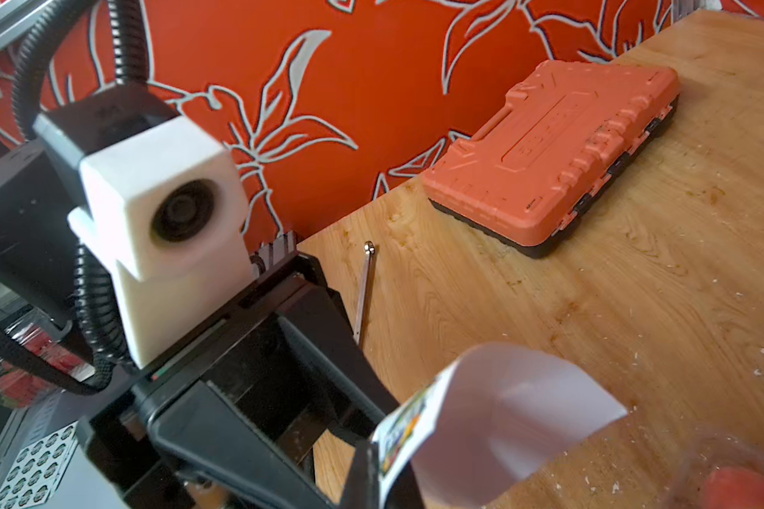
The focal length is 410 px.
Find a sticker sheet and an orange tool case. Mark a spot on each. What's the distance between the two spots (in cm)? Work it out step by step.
Sticker sheet: at (31, 482), depth ~ 57.0 cm
Orange tool case: at (522, 178), depth ~ 45.9 cm
Gap in the image plane ~ 75.3 cm
Depth gap = 57.0 - 45.9 = 11.1 cm
Distance = sqrt(gap in the image plane**2 + depth gap**2) = sqrt(75.3**2 + 11.1**2) = 76.1 cm
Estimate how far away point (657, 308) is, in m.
0.356
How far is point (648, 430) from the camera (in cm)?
30.1
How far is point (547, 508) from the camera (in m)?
0.297
